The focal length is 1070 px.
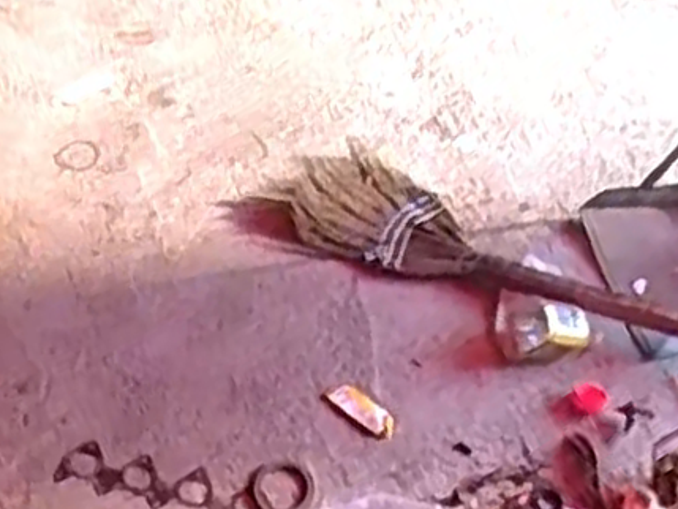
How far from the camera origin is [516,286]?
70.91 inches

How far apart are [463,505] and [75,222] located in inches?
32.37

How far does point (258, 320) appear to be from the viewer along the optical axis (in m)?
1.74

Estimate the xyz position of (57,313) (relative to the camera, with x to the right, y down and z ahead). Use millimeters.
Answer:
(-467, 99, 1737)

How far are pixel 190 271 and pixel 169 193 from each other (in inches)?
7.56

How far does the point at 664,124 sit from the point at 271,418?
0.97 metres

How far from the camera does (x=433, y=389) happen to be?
1.70 metres

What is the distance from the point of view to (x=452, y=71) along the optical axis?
215.4cm

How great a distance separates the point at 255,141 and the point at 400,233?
0.34 meters

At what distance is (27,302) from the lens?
5.749 feet

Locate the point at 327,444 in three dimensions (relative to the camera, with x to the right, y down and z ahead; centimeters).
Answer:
(-1.8, 29.0, 162.6)

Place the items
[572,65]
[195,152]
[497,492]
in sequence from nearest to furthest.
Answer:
[497,492] < [195,152] < [572,65]

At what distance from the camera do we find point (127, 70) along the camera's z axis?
6.976 feet

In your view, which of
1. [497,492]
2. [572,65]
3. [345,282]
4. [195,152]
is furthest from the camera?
[572,65]

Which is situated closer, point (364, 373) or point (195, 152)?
point (364, 373)

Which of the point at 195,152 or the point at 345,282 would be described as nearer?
the point at 345,282

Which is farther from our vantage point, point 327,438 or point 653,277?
point 653,277

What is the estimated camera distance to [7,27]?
220.7cm

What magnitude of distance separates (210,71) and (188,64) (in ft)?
0.17

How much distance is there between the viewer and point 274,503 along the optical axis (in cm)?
156.5

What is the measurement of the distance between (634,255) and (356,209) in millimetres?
472

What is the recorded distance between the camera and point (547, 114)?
208.8 cm

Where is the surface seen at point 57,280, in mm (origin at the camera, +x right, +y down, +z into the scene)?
(-478, 44, 1780)
